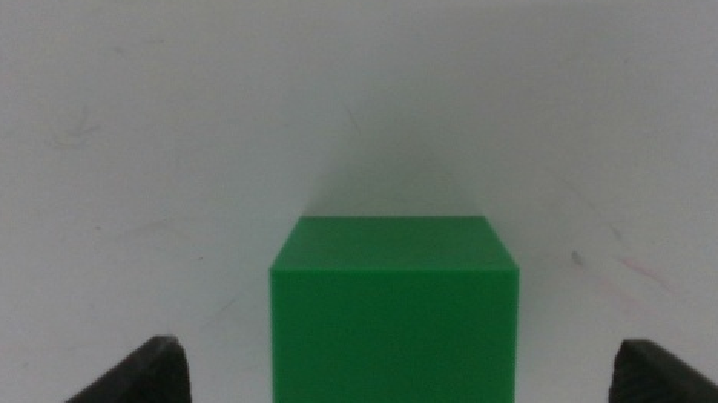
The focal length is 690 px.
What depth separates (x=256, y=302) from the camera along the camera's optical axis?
185 mm

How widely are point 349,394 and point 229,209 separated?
0.061 meters

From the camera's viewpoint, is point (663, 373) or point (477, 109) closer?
point (663, 373)

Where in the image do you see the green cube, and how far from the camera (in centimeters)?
[393,342], 14.2 centimeters

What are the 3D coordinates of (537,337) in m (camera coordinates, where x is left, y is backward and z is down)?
(-0.048, -0.185, 0.036)

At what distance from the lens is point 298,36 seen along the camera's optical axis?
0.170 m

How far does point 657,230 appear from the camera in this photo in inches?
7.07

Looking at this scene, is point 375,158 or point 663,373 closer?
point 663,373

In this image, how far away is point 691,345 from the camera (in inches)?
7.28

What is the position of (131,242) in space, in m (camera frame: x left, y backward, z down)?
(0.060, -0.182, 0.011)

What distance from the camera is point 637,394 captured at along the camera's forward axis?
0.106 metres

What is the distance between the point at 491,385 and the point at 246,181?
7.9 centimetres

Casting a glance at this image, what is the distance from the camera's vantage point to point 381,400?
0.473 ft

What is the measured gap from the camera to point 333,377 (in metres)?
0.144

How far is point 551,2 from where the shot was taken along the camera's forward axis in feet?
0.559

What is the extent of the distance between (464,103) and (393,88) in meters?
0.018

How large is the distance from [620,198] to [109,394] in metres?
0.134
